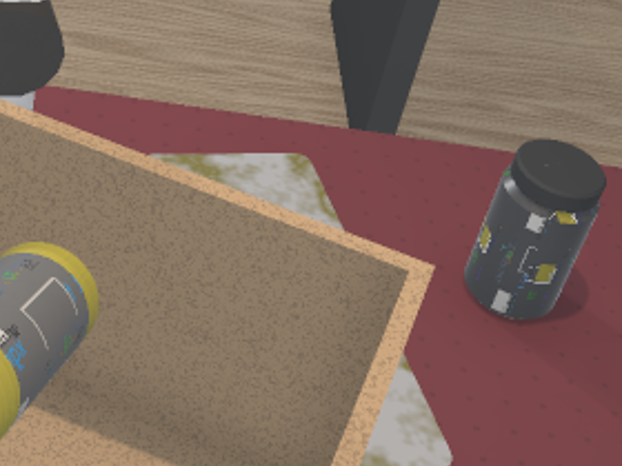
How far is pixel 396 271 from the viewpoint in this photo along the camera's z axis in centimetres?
62.3

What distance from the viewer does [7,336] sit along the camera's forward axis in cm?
54.4

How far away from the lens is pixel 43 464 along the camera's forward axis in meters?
0.698

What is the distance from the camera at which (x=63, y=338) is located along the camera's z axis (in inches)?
23.02

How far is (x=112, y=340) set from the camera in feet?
2.319

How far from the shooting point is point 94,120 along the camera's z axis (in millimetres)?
940

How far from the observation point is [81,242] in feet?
2.209

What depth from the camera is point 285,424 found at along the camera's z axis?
2.309ft

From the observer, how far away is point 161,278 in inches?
26.41
